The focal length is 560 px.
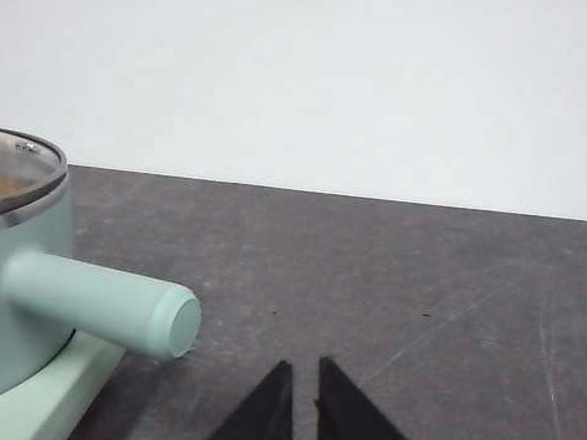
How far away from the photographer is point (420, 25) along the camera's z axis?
0.673 m

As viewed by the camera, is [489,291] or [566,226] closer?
[489,291]

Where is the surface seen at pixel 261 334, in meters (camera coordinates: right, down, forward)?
(-0.024, 0.088, 0.422)

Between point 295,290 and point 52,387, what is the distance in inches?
10.03

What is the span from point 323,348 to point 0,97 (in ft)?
1.971

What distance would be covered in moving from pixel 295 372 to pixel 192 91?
461 millimetres

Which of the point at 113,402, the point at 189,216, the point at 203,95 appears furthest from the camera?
the point at 203,95

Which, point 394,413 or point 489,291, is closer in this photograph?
point 394,413

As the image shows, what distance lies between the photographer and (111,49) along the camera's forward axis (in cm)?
72.5

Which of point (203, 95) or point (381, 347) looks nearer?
point (381, 347)

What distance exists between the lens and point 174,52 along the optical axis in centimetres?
71.8

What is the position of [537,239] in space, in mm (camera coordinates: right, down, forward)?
(288, 23, 657)

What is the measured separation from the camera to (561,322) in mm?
477

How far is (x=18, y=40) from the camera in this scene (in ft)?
2.412

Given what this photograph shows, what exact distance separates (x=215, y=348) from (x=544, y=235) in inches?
17.75

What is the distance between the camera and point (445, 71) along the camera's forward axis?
0.688 metres

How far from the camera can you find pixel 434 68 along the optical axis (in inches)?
27.09

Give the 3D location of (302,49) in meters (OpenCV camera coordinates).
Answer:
(0.012, -0.209, 0.698)

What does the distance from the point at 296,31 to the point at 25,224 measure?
51.4 centimetres

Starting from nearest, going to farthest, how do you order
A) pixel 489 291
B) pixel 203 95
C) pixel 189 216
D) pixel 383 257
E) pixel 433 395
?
pixel 433 395 < pixel 489 291 < pixel 383 257 < pixel 189 216 < pixel 203 95

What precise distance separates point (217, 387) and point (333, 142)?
439 millimetres

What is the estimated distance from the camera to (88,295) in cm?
23.0

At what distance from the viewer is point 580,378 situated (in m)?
0.401
